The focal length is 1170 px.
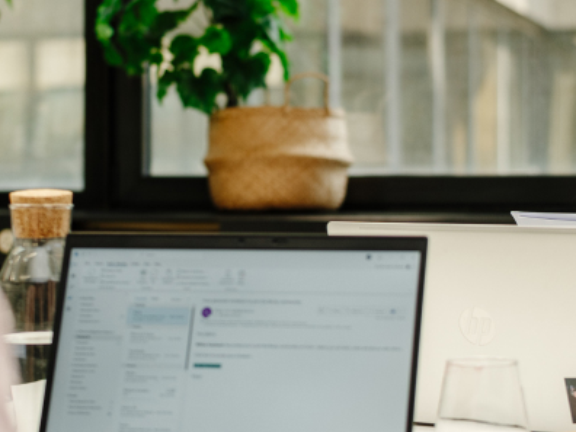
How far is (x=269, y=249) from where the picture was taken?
113 centimetres

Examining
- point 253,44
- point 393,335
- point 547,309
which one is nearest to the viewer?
point 393,335

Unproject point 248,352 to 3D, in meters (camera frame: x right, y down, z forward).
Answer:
(-0.04, 0.13, 1.11)

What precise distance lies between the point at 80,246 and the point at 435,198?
1946 millimetres

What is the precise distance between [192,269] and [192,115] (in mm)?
2146

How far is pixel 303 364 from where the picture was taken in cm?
110

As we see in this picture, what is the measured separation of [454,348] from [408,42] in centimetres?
189

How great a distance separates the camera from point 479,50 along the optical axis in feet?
10.0

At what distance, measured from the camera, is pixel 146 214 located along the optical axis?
299cm

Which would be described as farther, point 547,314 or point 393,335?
point 547,314

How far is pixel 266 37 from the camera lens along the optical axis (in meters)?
2.82

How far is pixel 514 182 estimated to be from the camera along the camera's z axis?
299 centimetres

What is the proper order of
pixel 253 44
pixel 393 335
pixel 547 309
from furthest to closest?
pixel 253 44 > pixel 547 309 > pixel 393 335

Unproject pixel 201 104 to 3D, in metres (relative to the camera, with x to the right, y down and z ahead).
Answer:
(-0.21, -0.27, 2.87)

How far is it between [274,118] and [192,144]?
545 millimetres

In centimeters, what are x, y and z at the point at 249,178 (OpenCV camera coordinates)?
(-9, -9, 283)

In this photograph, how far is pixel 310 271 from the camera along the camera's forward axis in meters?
1.12

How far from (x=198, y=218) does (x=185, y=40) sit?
428 mm

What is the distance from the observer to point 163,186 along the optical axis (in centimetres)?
323

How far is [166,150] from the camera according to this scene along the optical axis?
129 inches

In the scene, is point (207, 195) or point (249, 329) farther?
point (207, 195)

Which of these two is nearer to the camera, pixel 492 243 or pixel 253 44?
pixel 492 243

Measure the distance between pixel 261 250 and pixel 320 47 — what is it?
2.07m
